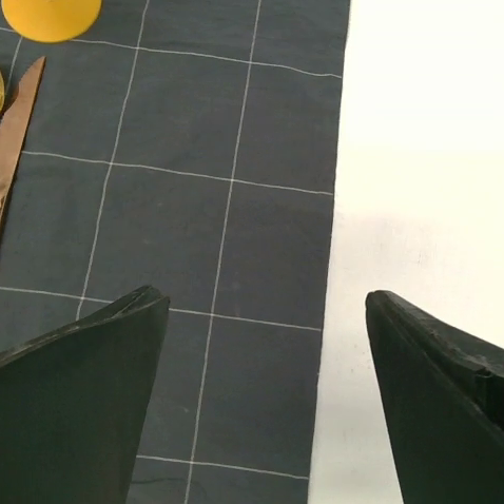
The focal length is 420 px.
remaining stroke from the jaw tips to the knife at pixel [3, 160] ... 15 centimetres
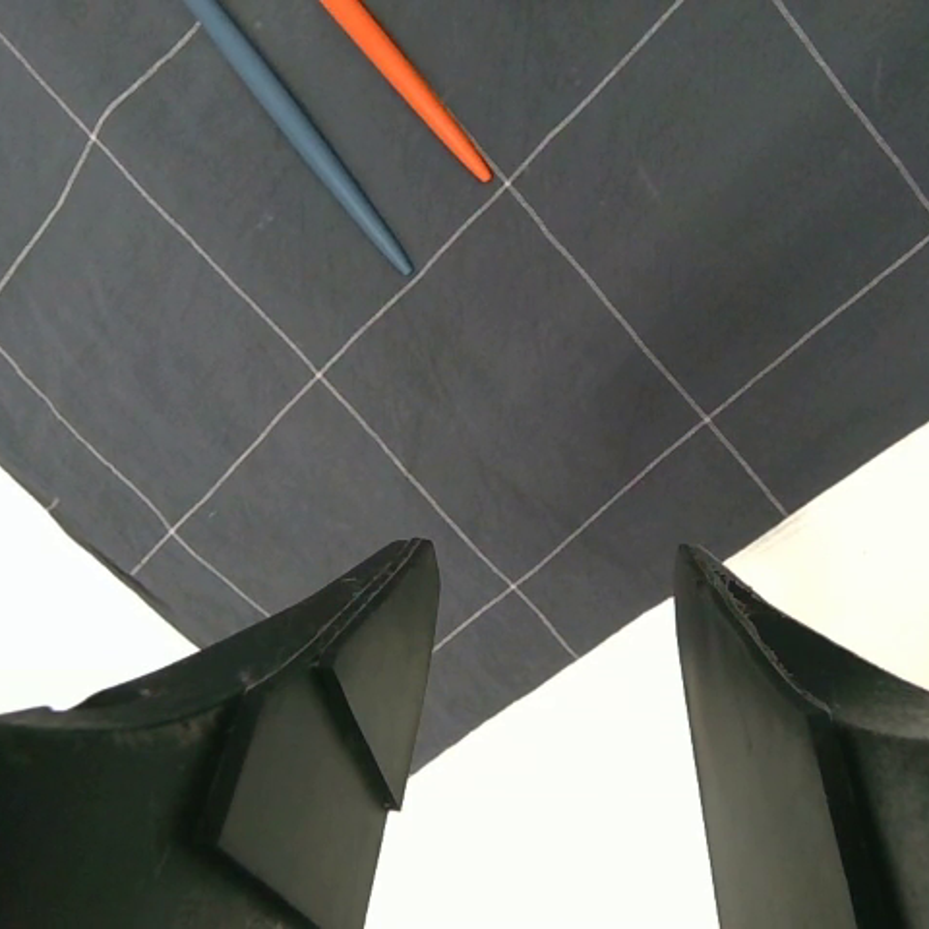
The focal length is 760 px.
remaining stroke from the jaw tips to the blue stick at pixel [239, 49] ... 15 centimetres
